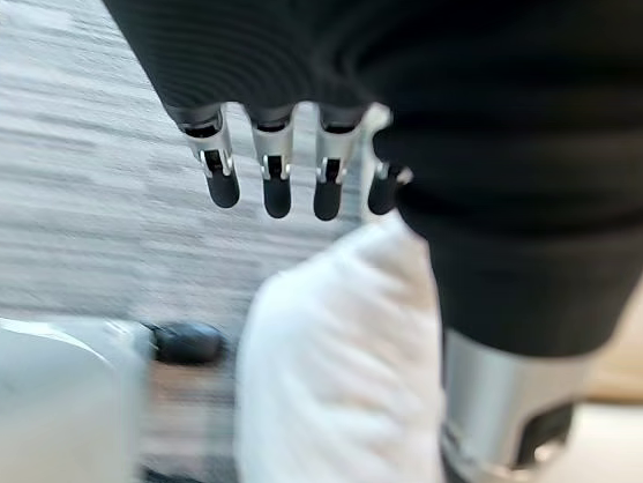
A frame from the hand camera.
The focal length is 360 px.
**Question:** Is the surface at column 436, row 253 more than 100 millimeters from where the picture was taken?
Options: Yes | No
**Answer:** No

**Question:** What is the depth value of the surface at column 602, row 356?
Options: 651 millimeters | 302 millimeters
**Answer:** 302 millimeters

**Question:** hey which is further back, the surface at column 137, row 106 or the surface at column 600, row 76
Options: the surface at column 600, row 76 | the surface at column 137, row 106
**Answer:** the surface at column 137, row 106

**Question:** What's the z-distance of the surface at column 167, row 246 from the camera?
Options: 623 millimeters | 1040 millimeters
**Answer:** 623 millimeters

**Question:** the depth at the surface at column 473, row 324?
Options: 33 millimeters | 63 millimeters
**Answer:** 63 millimeters

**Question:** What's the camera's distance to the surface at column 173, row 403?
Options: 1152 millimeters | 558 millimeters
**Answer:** 558 millimeters

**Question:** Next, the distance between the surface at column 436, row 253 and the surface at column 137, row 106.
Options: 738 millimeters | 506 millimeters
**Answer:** 738 millimeters

